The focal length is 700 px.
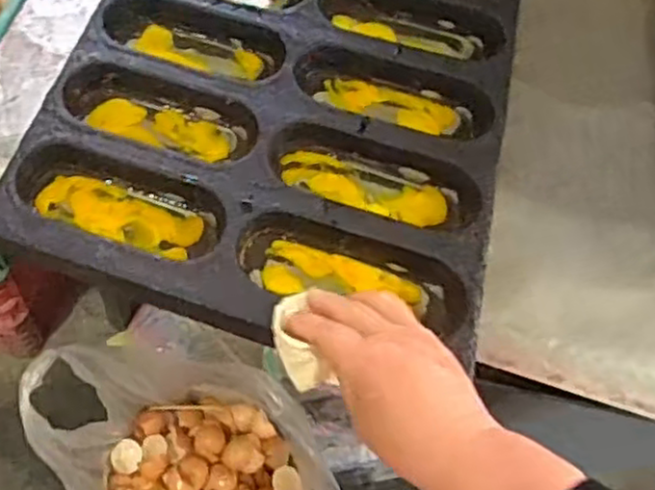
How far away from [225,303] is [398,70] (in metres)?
0.294

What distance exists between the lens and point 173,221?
0.605 meters

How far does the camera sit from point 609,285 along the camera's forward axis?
26.68 inches

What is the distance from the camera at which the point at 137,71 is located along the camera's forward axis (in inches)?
24.66

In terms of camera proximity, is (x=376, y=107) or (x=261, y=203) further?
(x=376, y=107)

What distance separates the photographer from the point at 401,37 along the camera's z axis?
731 millimetres

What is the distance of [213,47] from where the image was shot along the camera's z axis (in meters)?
0.690

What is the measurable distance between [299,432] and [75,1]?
1.851 feet

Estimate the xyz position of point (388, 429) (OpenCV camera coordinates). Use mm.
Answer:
(30, 103, 440)

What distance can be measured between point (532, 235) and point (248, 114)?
0.883 feet

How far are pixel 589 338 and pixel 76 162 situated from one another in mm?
459

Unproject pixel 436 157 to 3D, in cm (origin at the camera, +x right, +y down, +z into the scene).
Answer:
(9.6, -8.3, 66.9)

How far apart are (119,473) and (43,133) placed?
54.7 centimetres

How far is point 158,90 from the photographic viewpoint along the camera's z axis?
25.03 inches

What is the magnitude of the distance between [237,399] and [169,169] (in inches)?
21.17

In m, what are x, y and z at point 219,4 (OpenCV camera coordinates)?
(-0.107, -0.241, 0.669)

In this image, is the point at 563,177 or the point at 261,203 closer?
the point at 261,203

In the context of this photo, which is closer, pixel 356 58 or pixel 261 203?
pixel 261 203

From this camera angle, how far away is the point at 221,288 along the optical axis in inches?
21.93

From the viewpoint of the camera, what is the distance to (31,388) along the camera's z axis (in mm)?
665

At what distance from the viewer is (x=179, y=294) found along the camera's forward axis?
553mm
